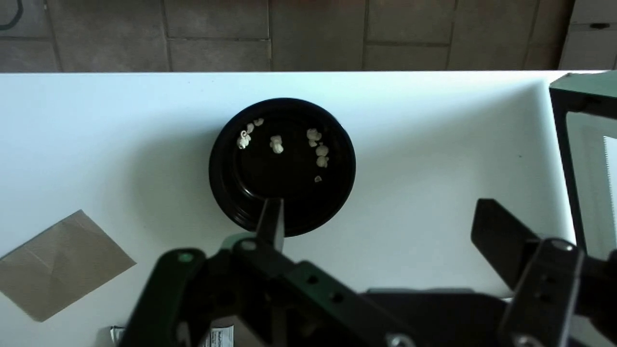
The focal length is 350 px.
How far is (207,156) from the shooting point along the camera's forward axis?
0.461 m

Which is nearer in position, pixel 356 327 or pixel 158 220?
pixel 356 327

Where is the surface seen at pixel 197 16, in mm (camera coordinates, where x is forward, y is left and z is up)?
(1033, 329, 462)

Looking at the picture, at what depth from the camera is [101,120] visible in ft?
1.392

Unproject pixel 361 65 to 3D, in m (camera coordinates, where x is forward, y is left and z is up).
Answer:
(1.165, -0.167, 0.361)

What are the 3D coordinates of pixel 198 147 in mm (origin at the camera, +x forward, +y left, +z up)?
(455, 144, 35)

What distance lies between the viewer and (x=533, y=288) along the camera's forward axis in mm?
89

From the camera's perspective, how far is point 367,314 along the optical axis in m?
0.077

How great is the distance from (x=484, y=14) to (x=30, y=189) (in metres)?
1.301

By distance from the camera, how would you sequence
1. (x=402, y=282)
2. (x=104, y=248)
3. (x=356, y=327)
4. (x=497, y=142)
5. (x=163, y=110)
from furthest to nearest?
(x=402, y=282) → (x=497, y=142) → (x=104, y=248) → (x=163, y=110) → (x=356, y=327)

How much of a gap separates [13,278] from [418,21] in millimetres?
1185

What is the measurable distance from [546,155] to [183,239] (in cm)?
56.3

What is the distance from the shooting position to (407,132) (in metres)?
0.499

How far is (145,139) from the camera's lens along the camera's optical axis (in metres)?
0.441

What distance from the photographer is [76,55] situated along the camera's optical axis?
40.03 inches

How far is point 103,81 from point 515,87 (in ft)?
1.767

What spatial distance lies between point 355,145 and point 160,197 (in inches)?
10.73

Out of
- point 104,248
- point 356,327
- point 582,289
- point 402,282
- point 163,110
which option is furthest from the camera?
point 402,282

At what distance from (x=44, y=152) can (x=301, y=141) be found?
0.311m

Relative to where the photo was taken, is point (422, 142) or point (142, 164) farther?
point (422, 142)

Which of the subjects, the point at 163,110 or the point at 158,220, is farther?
the point at 158,220

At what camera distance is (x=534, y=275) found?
9.4cm

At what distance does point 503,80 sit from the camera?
496 mm
